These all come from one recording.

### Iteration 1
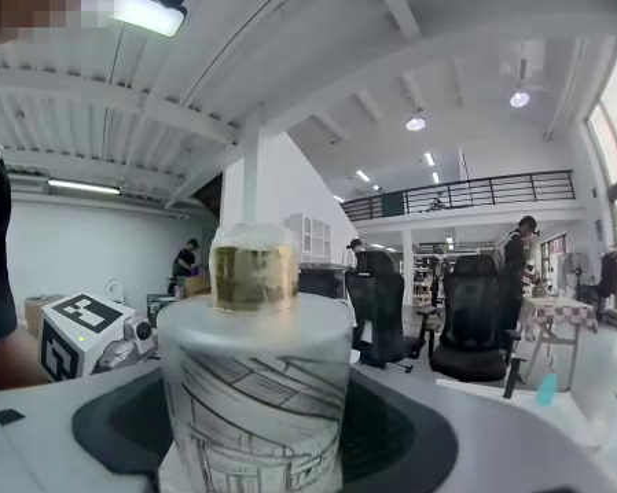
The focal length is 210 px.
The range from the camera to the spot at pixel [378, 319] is 4.9 feet.

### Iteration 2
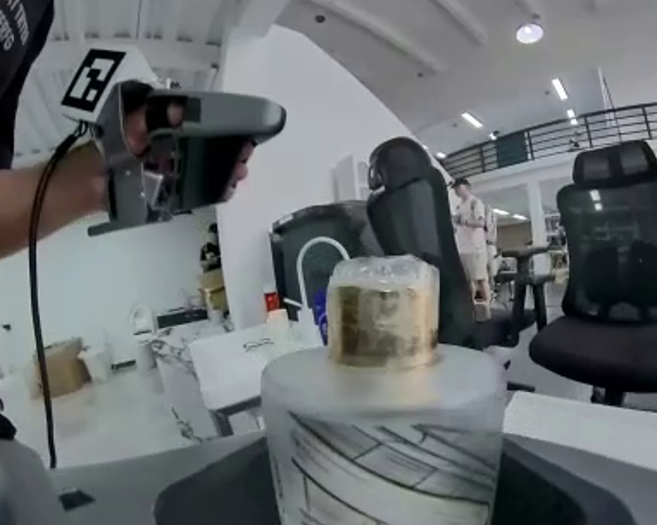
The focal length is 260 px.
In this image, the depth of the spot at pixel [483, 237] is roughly 8.3 feet.
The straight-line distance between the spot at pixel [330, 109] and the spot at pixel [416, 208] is 8.9 feet.
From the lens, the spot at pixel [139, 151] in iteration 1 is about 7.2 feet away.
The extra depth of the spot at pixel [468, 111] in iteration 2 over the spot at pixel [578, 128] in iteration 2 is 8.5 feet.
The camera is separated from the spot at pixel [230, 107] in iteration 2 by 0.6 feet.
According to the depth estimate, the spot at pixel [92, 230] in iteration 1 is 9.3 feet from the camera.
